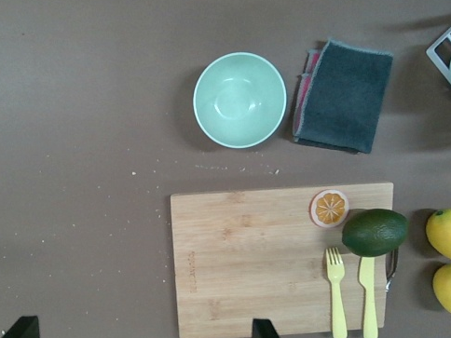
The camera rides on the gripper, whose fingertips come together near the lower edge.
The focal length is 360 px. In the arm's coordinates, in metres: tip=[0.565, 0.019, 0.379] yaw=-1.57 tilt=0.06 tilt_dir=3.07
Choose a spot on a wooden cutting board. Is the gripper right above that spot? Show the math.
Wooden cutting board: pixel (248, 248)
Where the gripper would land: (164, 191)
Error right in the image ≈ 0.125 m
Error up in the image ≈ -0.085 m
Image right, in the arm's axes = (cos(yaw), sin(yaw)) = (cos(-1.57), sin(-1.57)) = (0.001, -1.000)
Image up, in the arm's axes = (-sin(yaw), cos(yaw)) = (1.000, 0.001)
Move = error right × image right + error up × image up = 0.125 × (0.001, -1.000) + (-0.085) × (1.000, 0.001) = (-0.085, -0.125) m
New position = tip + move = (0.565, 0.019) + (-0.085, -0.125) = (0.480, -0.106) m
Distance to move = √((-0.085)² + (-0.125)²) = 0.151 m
Lined up (within 0.02 m)? 0.151 ≥ 0.02, so no
